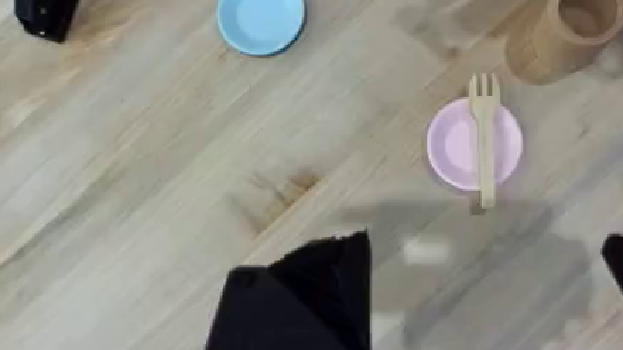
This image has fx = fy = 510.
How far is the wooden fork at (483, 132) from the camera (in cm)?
44.2
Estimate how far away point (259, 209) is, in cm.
45.2
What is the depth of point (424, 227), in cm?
44.0
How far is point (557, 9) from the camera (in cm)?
38.6
